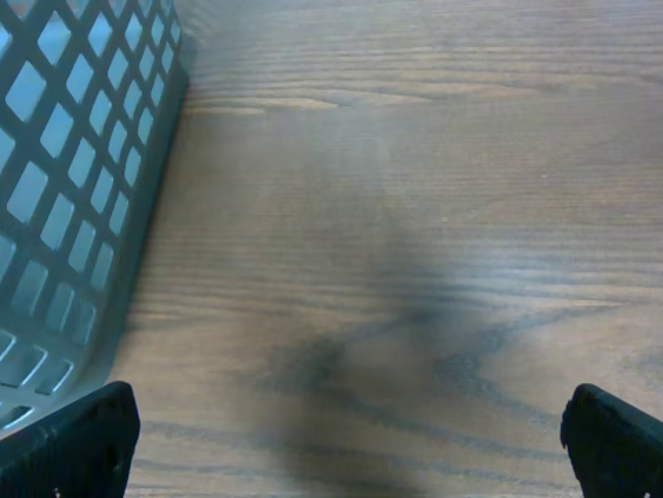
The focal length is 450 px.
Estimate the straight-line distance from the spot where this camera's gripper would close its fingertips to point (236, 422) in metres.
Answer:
0.18

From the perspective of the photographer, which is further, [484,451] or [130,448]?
[484,451]

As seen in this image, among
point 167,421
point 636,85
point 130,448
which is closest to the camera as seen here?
point 130,448

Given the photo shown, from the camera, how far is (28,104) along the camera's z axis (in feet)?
0.63

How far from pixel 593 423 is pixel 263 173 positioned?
29.0 cm

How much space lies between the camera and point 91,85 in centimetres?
23.8

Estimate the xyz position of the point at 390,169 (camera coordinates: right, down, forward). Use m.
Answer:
(0.043, -0.058, 0.326)

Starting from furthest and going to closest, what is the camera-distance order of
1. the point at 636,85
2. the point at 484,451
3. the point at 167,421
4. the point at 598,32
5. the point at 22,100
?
the point at 598,32 > the point at 636,85 > the point at 167,421 > the point at 484,451 > the point at 22,100

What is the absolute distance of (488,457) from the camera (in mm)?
227

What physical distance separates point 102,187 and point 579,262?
285 millimetres

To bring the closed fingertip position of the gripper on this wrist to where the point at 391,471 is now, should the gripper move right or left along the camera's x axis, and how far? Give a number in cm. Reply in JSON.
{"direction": "right", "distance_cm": 2.9}

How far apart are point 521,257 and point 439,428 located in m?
0.12

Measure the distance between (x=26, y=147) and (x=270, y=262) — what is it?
0.15m

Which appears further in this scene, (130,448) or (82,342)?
(82,342)

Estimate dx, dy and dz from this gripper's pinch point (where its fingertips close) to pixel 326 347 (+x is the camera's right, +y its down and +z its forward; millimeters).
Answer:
(-5, 25, 172)

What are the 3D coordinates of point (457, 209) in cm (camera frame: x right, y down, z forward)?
(8.6, -2.7, 30.2)

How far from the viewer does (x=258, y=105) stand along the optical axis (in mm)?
378

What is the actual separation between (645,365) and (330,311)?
17.9cm

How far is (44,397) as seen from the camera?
223 mm

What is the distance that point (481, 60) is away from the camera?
0.37m

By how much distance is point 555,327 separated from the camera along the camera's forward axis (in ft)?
0.83

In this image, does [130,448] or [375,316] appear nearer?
[130,448]

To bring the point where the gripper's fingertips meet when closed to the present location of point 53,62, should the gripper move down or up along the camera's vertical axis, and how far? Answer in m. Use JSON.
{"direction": "up", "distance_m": 0.118}

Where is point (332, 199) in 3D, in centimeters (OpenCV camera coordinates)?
(0.1, -3.5, 31.9)

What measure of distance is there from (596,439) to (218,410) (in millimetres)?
216

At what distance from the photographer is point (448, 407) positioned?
242 mm

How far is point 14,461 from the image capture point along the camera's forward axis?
0.07 m
